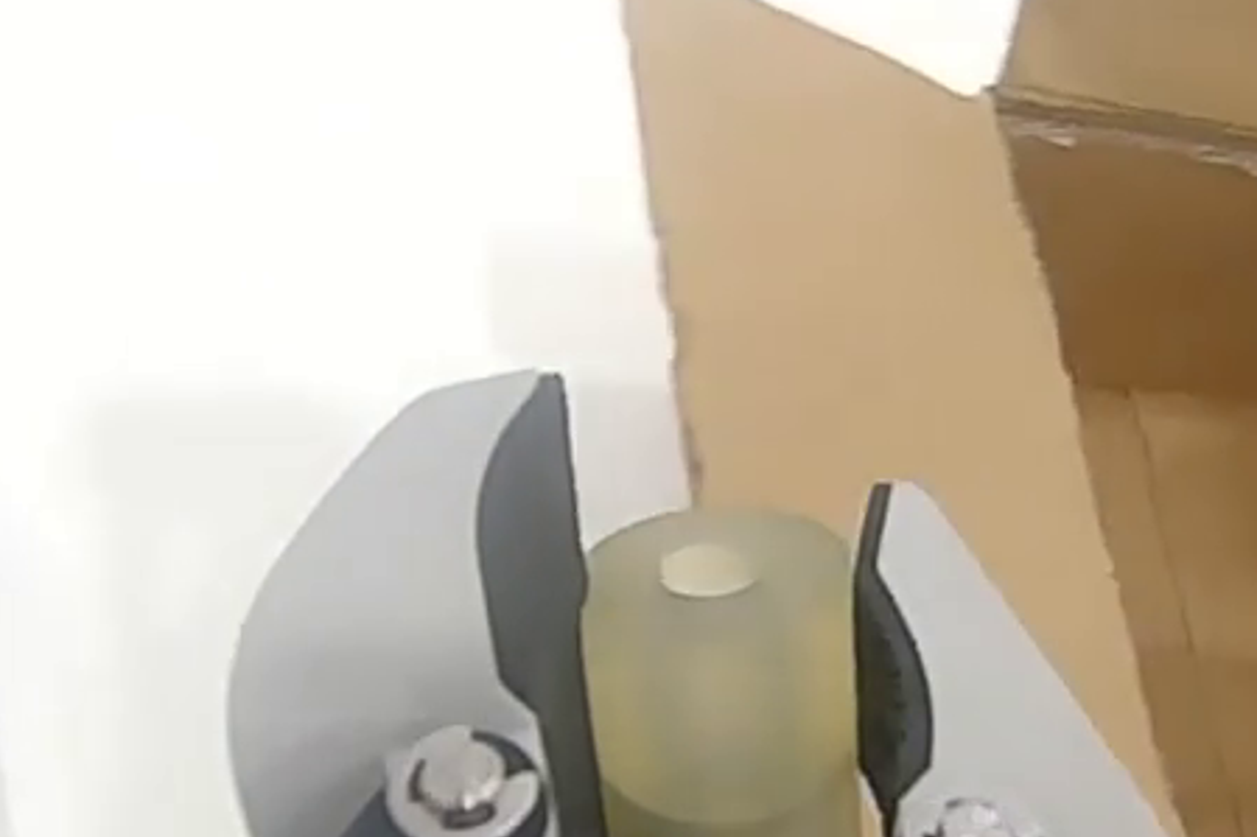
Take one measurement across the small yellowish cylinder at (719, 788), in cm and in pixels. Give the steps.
True size ≈ 2.2 cm
Edges: (602, 793), (859, 784)
Size in the image = √((859 - 602)² + (793 - 784)²) = 257 px
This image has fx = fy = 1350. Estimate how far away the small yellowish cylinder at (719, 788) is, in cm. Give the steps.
Depth = focal length × true size / size in the image = 1350 × 2.2 / 257 = 11.6 cm
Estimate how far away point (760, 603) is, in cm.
10.8
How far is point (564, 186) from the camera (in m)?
0.476
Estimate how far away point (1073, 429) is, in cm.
31.6
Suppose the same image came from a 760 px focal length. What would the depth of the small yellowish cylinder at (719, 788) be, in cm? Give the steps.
Depth = focal length × true size / size in the image = 760 × 2.2 / 257 = 6.5 cm
